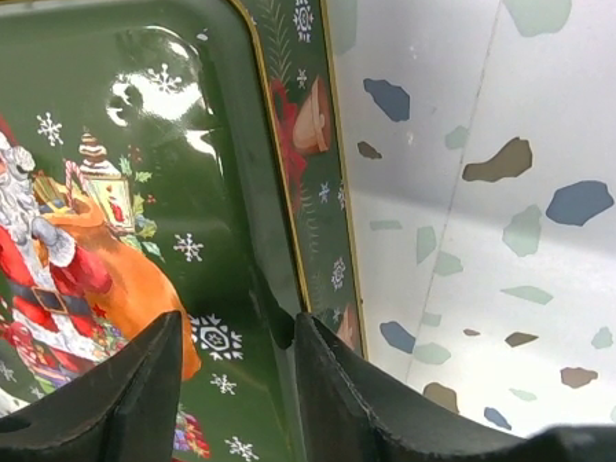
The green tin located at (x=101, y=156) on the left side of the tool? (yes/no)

yes

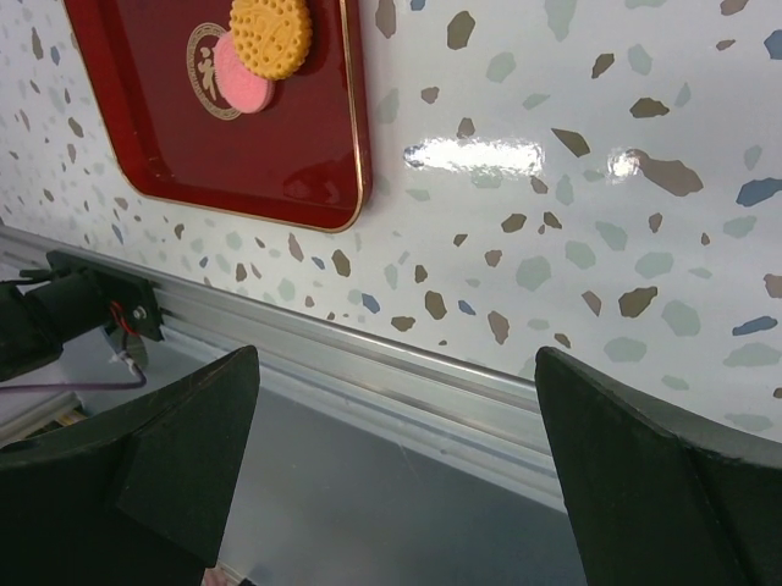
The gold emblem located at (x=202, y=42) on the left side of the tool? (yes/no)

yes

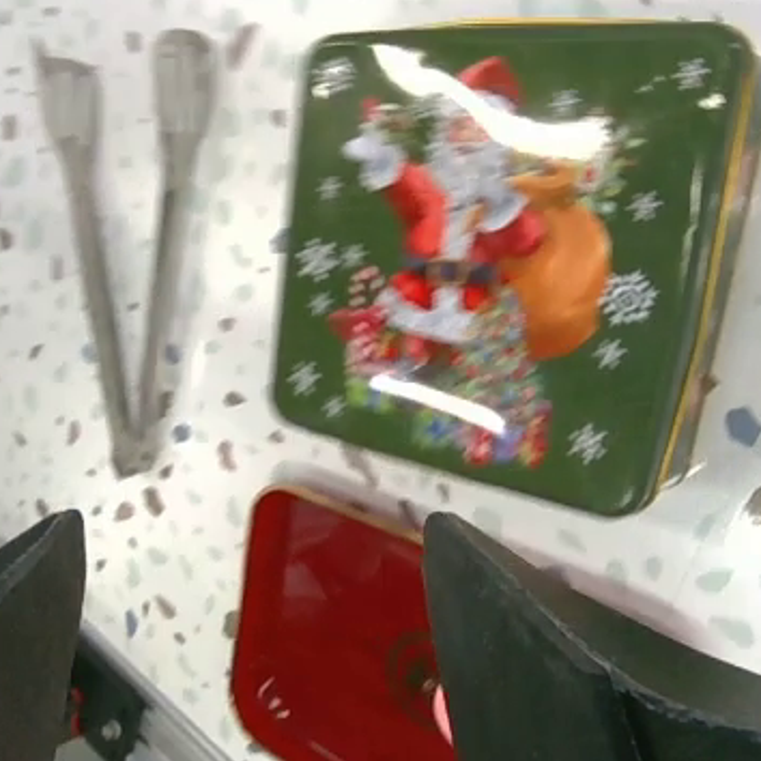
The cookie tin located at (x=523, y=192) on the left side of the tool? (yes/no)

no

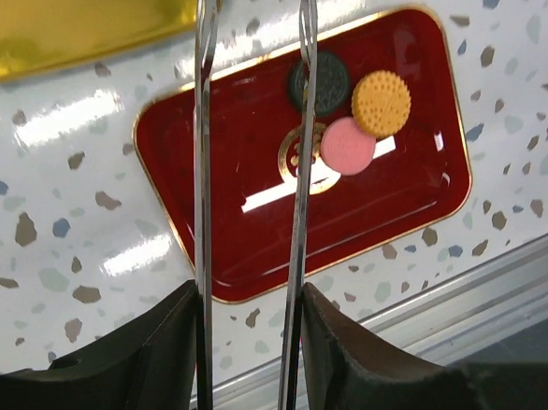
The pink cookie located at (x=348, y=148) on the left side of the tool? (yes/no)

no

